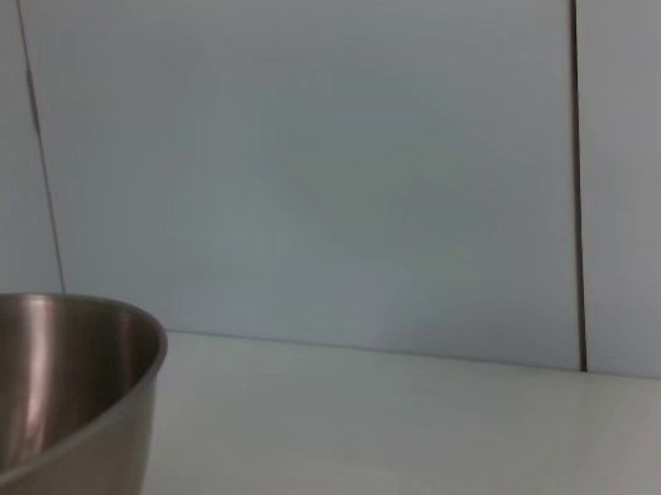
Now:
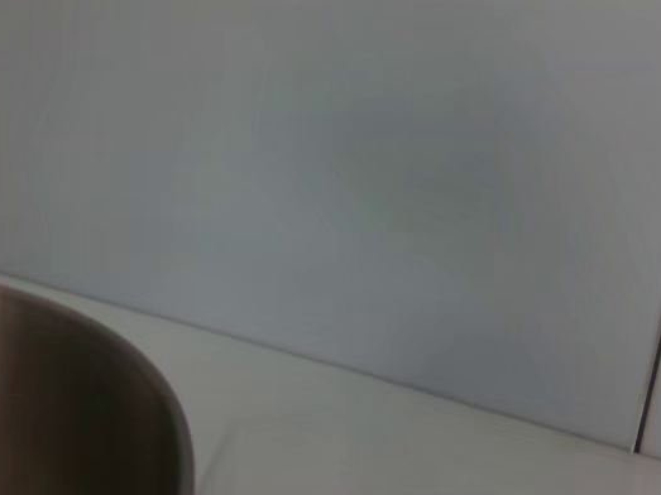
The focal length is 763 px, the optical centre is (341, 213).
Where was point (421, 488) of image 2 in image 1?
[400, 415]
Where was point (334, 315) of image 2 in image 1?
[335, 305]
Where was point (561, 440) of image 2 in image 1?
[522, 371]
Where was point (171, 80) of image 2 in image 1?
[184, 146]
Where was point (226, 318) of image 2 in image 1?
[257, 325]
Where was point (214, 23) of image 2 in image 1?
[206, 97]
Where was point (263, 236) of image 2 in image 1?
[271, 254]
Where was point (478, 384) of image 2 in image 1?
[453, 340]
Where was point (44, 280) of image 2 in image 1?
hidden
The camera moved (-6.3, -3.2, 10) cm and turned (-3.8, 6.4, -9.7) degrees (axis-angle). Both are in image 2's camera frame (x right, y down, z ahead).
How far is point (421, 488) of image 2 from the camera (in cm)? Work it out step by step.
Same point in image 1: (400, 415)
Lens distortion: small
With the camera's turn undone = (400, 415) rotated by (3.8, -6.4, 9.7) degrees = (285, 362)
Disparity in x = 285 - 421 = -136 px
Pixels from centre = 285 - 341 = -56 px
Depth = (focal length × move right - pixels from centre × move ahead) / disparity = (763 × (-6.3) - (-56) × 10) / (-136) = (-4806.9 - (-560)) / (-136) = -4246.9 / (-136) = 31.2 cm
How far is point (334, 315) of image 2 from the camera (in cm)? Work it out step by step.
Same point in image 1: (335, 305)
Lens distortion: small
With the camera's turn undone = (335, 305) rotated by (3.8, -6.4, 9.7) degrees = (239, 245)
Disparity in x = 239 - 334 = -95 px
Pixels from centre = 239 - 341 = -102 px
Depth = (focal length × move right - pixels from centre × move ahead) / disparity = (763 × (-6.3) - (-102) × 10) / (-95) = (-4806.9 - (-1020)) / (-95) = -3786.9 / (-95) = 39.9 cm
